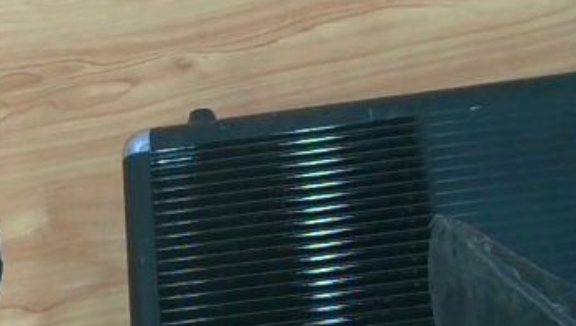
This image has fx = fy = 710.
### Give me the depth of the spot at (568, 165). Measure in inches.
11.8 inches

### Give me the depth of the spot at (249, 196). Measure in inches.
11.6 inches

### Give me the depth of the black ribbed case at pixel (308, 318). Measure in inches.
11.0 inches

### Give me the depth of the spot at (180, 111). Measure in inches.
14.8 inches

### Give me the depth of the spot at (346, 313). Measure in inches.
11.1 inches

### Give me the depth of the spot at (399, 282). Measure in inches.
11.2 inches

